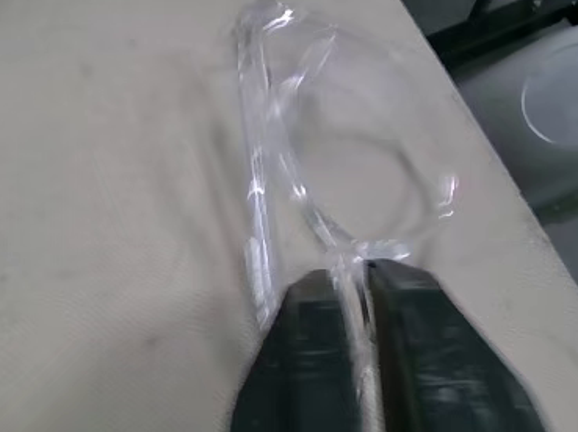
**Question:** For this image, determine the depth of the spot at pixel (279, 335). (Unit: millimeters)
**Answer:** About 76 mm.

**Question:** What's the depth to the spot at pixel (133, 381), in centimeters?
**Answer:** Looks like 12 cm.

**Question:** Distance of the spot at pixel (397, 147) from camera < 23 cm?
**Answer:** Yep

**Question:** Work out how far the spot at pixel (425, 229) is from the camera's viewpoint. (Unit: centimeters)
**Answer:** Somewhere near 13 cm.

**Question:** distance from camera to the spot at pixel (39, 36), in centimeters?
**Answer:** Roughly 15 cm from the viewpoint.

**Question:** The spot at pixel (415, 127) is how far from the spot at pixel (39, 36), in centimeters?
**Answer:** Roughly 9 cm in a straight line.

